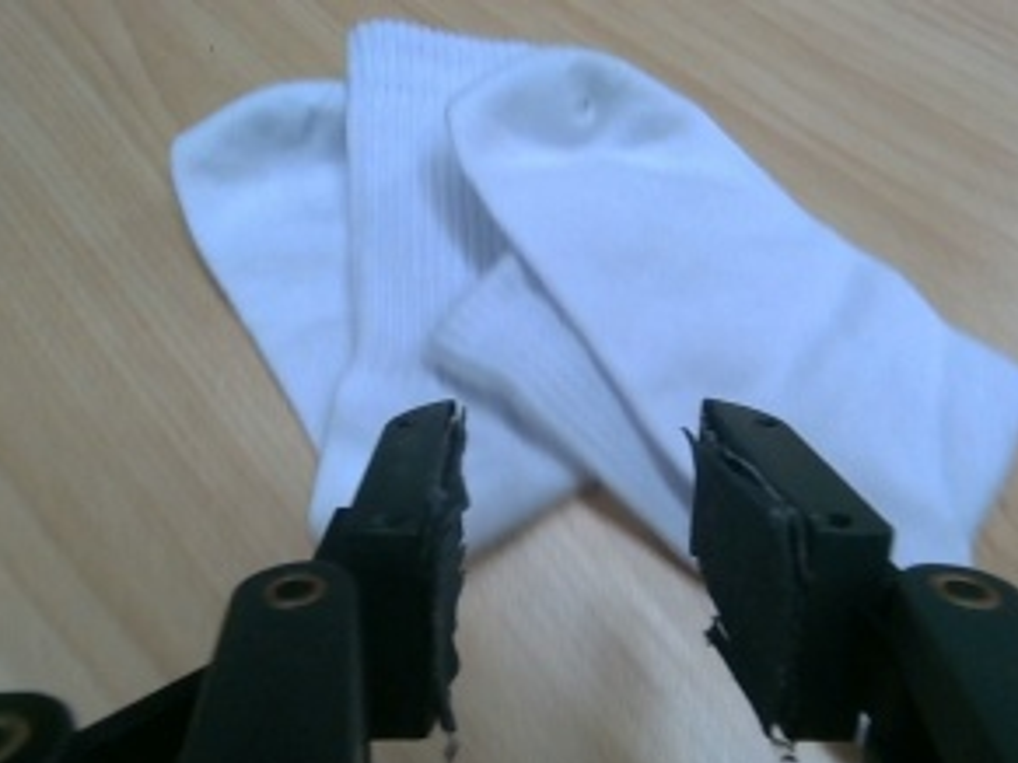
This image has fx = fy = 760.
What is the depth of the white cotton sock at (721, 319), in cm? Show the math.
Actual size ≈ 15.2 cm
Edges: (454, 104), (977, 526)
Size in pixels = sqrt((977 - 454)^2 + (526 - 104)^2) = 672 px
Depth = focal length * actual size / size in pixels = 760 * 15.2 / 672 = 17.2 cm
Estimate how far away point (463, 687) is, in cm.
15.2
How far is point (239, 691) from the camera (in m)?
0.058
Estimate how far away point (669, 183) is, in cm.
19.2
